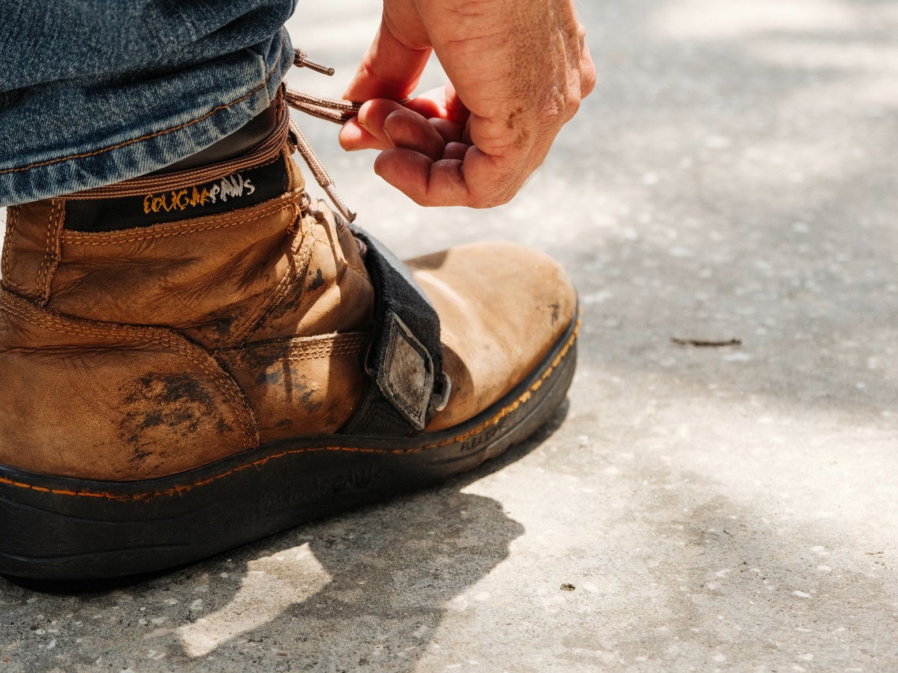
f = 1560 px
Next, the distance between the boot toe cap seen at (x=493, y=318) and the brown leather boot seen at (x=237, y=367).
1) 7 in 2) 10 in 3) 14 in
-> 1
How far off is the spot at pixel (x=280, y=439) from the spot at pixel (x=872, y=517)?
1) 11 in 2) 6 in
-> 1
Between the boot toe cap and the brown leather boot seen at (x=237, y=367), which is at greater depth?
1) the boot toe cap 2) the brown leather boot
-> 1
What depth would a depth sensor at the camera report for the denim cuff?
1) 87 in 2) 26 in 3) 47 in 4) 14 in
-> 2
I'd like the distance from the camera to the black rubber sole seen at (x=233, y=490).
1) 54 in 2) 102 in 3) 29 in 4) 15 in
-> 3
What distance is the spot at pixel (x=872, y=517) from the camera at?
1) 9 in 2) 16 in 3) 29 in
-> 3
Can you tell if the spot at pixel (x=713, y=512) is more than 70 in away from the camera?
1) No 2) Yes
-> 1
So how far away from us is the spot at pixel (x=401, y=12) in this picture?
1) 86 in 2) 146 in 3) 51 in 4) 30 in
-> 4
